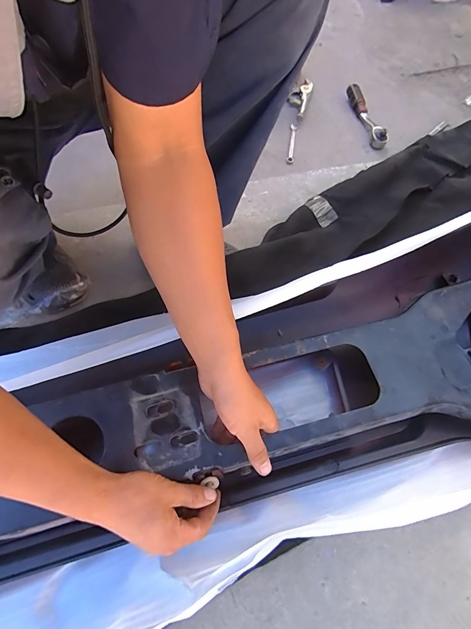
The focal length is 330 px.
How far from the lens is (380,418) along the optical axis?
422 millimetres

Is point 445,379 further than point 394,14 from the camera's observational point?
No

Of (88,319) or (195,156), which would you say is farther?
(88,319)

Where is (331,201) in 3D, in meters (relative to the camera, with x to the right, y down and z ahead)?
(0.202, -0.235, 0.683)

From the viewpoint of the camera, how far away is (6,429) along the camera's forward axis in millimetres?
273

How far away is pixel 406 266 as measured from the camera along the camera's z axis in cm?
59.5

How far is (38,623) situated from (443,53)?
1695mm

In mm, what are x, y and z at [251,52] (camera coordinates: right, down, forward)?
(16, -272, 340)

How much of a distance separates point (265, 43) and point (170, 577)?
1.913ft

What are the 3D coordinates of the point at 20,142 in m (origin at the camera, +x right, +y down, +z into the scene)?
(-0.212, -0.170, 0.322)

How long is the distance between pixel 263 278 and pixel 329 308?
0.125 meters

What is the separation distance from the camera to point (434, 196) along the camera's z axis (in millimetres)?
721

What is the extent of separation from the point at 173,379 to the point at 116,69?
0.336m

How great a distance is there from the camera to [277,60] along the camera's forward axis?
1.135 feet

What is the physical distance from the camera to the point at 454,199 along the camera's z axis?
27.83 inches

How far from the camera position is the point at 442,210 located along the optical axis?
2.256 ft

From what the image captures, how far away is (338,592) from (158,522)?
0.248 m

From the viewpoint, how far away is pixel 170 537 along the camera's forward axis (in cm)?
32.0

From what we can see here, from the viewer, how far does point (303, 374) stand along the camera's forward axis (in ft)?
1.660

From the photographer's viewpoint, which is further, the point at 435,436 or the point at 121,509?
the point at 435,436

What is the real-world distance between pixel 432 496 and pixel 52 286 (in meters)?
0.678

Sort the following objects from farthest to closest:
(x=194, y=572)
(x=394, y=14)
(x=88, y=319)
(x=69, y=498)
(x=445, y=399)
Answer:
1. (x=394, y=14)
2. (x=88, y=319)
3. (x=445, y=399)
4. (x=194, y=572)
5. (x=69, y=498)

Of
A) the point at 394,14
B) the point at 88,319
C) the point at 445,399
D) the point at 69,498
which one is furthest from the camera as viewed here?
the point at 394,14
